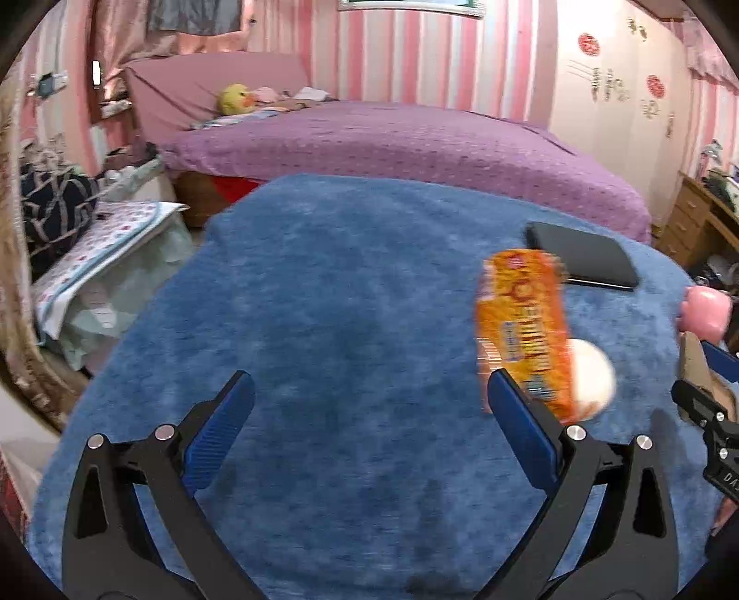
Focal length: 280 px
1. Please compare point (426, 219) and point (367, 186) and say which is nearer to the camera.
Point (426, 219).
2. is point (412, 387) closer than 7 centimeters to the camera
No.
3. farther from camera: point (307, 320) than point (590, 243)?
No.
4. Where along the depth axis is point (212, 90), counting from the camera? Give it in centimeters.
122.7 centimeters or so.
